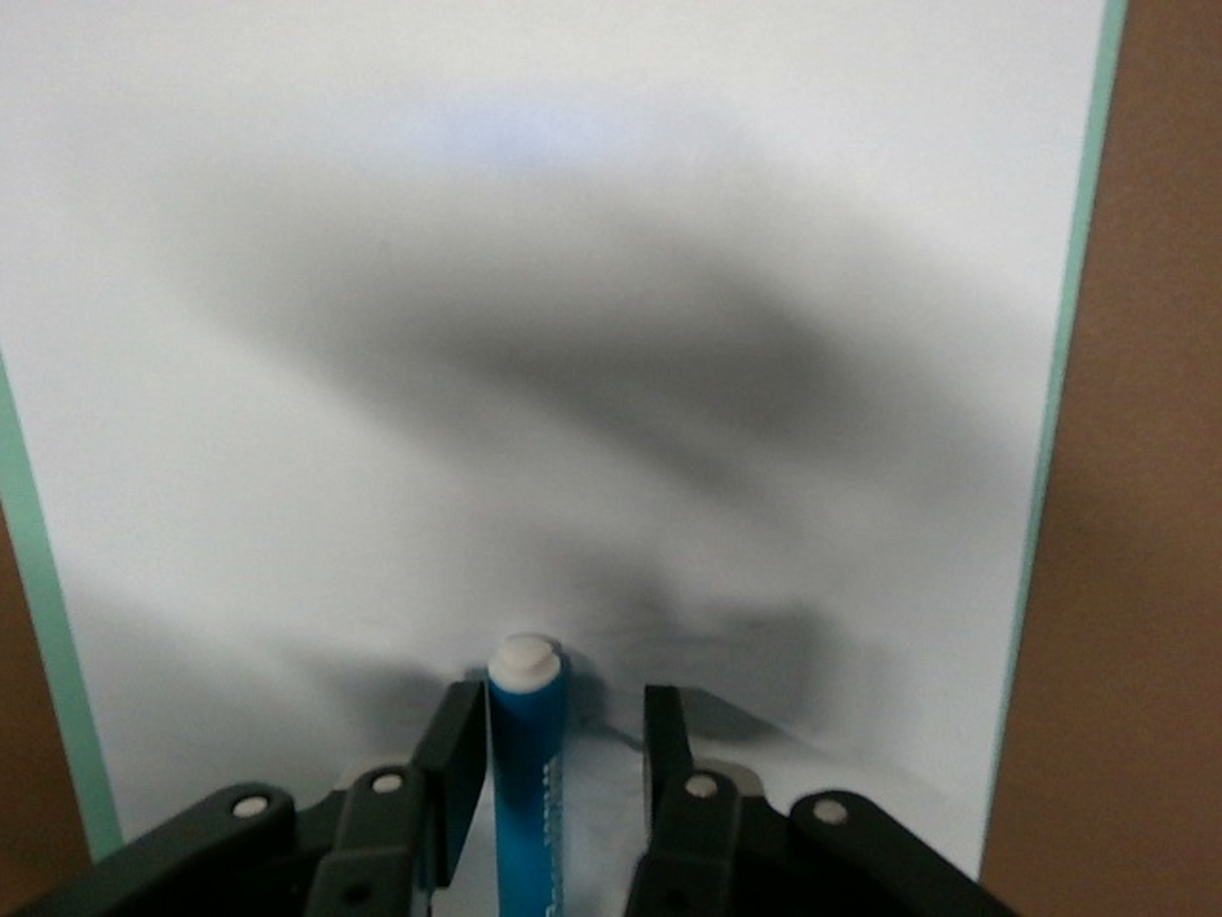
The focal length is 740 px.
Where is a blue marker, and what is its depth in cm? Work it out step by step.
Position in the image: (527, 763)
Opposite edges: (493, 775), (560, 775)
Size in the image = 560 − 493 = 67 px
Real size ≈ 1.5 cm
Depth = focal length × real size / size in the image = 740 × 1.5 / 67 = 16.6 cm
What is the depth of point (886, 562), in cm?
15.1
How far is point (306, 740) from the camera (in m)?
0.175
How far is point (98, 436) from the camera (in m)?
0.158
